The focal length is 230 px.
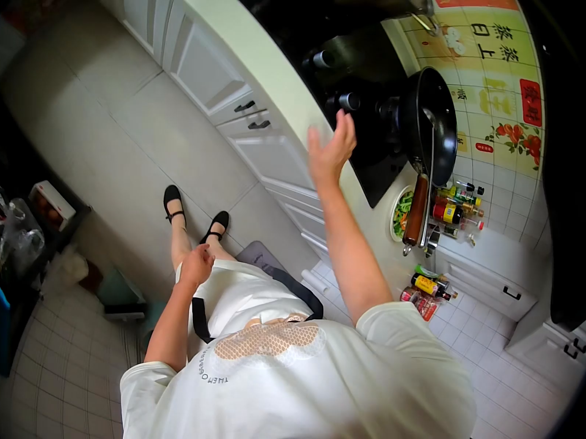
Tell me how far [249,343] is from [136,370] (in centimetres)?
21.5

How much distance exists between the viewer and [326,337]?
0.810ft

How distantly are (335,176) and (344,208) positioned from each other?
0.188 feet

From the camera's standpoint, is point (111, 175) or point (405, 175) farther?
point (111, 175)

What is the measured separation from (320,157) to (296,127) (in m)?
0.10

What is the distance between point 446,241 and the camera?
83.9 cm

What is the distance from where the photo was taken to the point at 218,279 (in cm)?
59.2

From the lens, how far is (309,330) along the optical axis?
0.27m

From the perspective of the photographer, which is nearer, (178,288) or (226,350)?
(226,350)

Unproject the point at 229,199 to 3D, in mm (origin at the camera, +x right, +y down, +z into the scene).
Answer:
(-331, -107, 1150)

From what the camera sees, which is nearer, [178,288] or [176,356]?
[176,356]

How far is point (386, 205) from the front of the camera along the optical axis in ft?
2.23

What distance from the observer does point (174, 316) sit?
13.79 inches

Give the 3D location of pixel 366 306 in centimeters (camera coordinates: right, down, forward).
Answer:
(12.7, 14.5, 34.8)

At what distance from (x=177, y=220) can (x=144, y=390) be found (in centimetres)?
85.3

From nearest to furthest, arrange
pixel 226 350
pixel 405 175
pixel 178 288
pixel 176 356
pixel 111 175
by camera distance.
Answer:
pixel 226 350 → pixel 176 356 → pixel 178 288 → pixel 405 175 → pixel 111 175

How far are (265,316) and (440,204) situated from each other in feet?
2.78

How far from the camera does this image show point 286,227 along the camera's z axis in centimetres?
136.5

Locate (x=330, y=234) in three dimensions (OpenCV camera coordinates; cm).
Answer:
(6.6, 2.5, 39.3)

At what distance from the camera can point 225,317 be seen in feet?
1.35

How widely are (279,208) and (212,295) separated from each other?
81.5 cm

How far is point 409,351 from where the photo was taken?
0.660 ft

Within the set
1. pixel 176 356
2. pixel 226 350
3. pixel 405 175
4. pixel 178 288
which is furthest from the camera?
pixel 405 175
